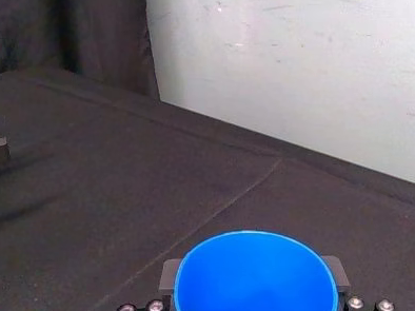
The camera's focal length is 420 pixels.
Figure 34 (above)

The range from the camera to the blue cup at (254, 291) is 18.5 cm.
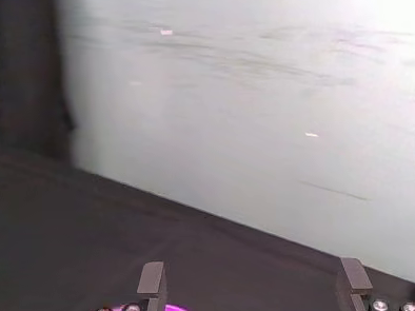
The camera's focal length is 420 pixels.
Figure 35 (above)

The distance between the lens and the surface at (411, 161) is 61.3 cm.
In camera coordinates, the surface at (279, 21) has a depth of 67.7 cm.
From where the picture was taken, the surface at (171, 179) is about 91.8 cm away.
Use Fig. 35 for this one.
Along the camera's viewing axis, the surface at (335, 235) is 72.1 cm out.
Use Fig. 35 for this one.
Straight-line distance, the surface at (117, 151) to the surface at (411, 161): 64.6 cm.
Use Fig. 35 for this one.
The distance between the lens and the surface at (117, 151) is 99.5 cm.
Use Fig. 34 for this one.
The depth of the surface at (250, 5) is 76.5 cm.
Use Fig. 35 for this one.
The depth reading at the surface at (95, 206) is 54.0 cm.
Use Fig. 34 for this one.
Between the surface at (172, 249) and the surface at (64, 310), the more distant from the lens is the surface at (172, 249).
